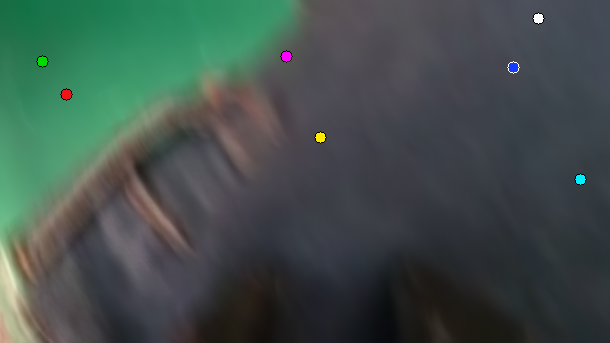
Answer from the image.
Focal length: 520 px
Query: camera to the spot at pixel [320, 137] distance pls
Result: It's 120 mm away.
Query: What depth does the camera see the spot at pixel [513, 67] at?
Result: I'd say 121 mm.
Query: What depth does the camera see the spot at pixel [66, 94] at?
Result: That's 148 mm.
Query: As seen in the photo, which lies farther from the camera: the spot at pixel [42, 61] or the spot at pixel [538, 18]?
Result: Probably the spot at pixel [42, 61].
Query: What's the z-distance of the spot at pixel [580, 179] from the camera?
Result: Maybe 114 mm.
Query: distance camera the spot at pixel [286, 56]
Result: About 131 mm from the camera.
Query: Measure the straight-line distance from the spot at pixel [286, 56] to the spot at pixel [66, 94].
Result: About 68 mm, straight-line.
